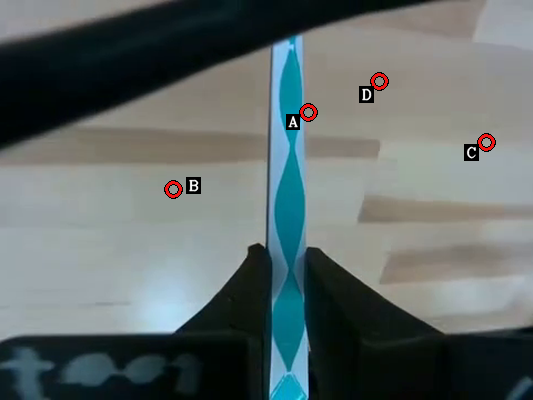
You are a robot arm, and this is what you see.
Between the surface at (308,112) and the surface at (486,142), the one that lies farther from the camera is the surface at (486,142).
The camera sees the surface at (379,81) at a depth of 0.15 meters.
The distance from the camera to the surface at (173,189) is 0.15 meters.
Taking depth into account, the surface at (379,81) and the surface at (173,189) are 0.10 meters apart.
